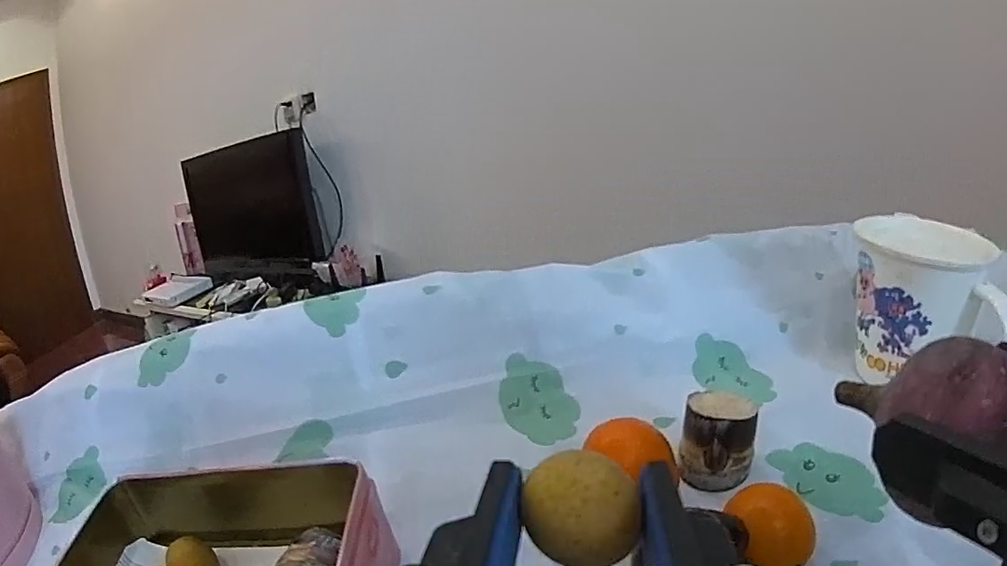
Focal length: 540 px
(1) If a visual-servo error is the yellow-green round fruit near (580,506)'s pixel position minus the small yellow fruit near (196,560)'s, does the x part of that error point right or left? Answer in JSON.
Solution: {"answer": "right"}
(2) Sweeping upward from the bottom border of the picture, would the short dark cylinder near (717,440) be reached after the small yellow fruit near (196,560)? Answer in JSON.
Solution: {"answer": "yes"}
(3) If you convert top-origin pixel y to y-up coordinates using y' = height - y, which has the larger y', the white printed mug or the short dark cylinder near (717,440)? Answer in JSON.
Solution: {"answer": "the white printed mug"}
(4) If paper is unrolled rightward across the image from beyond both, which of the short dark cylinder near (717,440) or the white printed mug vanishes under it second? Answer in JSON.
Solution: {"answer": "the white printed mug"}
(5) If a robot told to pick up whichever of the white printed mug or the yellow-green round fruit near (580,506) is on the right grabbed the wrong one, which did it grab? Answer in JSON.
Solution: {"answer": "the yellow-green round fruit"}
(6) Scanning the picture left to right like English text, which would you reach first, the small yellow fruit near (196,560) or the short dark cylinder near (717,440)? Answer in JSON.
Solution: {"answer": "the small yellow fruit"}
